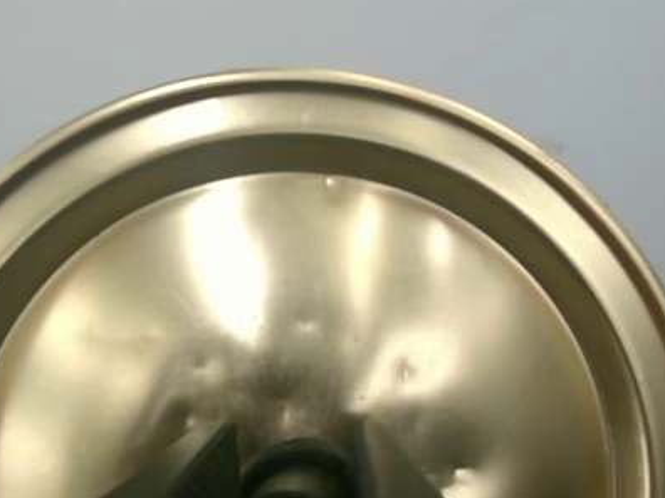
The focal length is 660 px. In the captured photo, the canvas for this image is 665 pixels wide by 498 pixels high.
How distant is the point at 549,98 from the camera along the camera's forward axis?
298mm

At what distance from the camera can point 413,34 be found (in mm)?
299

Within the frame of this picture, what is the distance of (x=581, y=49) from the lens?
0.294 m

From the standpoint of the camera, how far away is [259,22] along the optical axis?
0.305 meters

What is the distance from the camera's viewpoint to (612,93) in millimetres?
296

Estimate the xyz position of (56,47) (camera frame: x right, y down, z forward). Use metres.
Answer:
(-0.123, -0.090, 0.303)

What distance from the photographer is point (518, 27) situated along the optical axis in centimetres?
29.6

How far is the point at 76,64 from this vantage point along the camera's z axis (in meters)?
0.304

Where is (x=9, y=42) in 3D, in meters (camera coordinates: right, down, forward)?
(-0.144, -0.092, 0.302)

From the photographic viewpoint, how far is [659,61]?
0.961 ft

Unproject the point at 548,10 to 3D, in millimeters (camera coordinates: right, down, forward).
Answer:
(97, -107, 295)

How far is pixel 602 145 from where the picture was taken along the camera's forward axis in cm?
30.3
